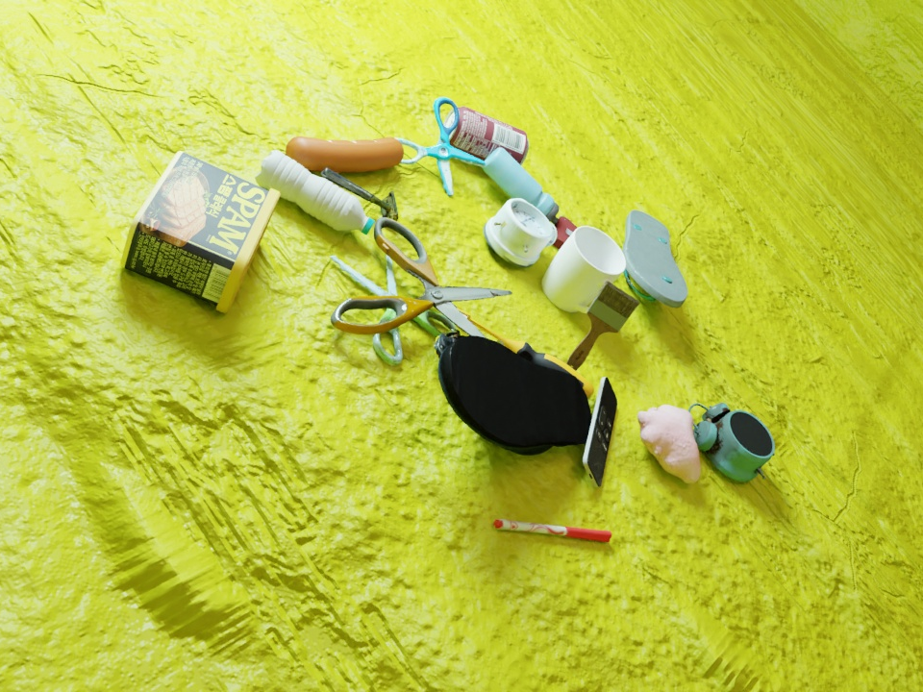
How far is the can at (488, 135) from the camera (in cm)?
123.6
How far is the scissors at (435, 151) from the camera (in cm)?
116.8
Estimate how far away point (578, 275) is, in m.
1.095
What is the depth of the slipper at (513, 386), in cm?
92.9
